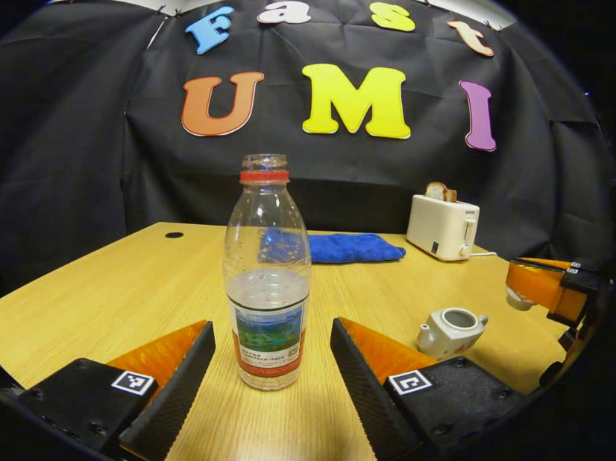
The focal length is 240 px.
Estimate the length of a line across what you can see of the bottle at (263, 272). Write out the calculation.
True size: about 5.3 cm
Edges: (224, 272), (310, 272)
Size in pixels = 310 - 224 = 86 px
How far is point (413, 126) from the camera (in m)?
0.584
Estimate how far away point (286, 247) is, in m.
0.133
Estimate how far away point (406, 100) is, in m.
0.568
